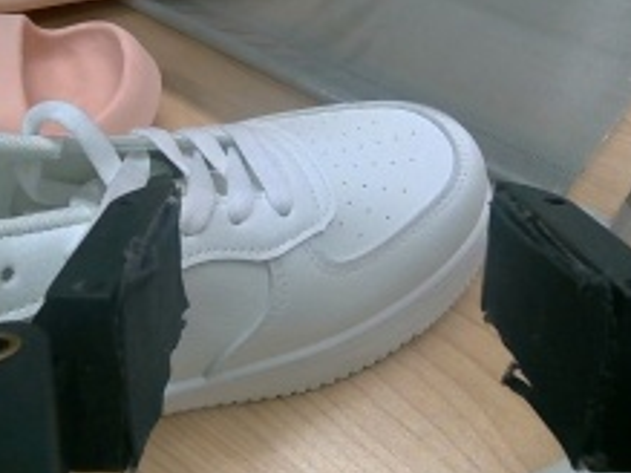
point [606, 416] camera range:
79 millimeters
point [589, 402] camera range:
79 millimeters
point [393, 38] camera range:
360 millimeters
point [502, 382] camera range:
225 millimeters
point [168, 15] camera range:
375 millimeters
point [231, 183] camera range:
188 millimeters
